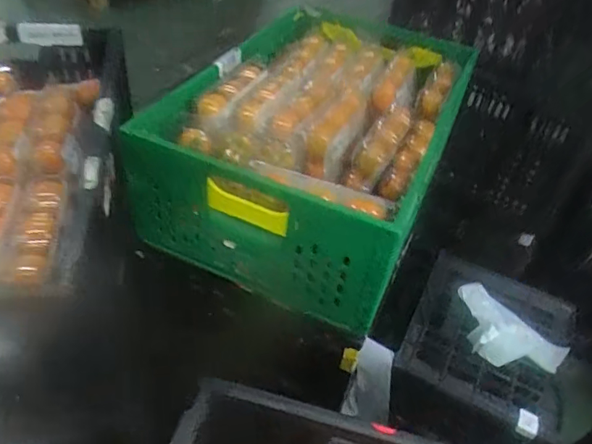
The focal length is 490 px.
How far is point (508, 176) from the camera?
125.1 cm

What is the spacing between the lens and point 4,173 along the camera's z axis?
2.139 feet

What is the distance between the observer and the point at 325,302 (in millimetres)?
703

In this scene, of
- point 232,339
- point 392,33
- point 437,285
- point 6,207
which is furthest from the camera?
point 392,33

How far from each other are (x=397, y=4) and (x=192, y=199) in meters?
0.700

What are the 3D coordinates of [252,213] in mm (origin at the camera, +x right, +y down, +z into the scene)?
(-59, -11, 662)

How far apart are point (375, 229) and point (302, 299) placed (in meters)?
0.206

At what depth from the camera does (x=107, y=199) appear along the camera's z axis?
740 mm

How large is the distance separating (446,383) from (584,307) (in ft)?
2.509

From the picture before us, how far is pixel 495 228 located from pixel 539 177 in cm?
17.2

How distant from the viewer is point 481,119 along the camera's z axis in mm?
1202

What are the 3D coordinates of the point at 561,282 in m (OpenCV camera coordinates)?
(0.735, 0.168, 1.352)

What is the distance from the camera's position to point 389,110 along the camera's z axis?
0.861m

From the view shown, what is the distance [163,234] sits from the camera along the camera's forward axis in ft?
2.591

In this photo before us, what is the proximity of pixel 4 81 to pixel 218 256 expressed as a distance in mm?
503

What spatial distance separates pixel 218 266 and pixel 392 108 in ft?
1.342

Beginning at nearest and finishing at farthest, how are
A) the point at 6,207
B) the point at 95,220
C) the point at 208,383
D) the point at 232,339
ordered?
the point at 208,383 < the point at 6,207 < the point at 95,220 < the point at 232,339

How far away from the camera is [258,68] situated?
36.17 inches

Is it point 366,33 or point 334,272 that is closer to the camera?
point 334,272

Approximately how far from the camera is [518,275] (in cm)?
136.6

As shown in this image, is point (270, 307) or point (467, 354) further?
point (467, 354)

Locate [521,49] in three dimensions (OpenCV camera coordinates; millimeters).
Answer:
(484, -369, 1051)

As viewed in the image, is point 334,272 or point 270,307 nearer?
point 334,272
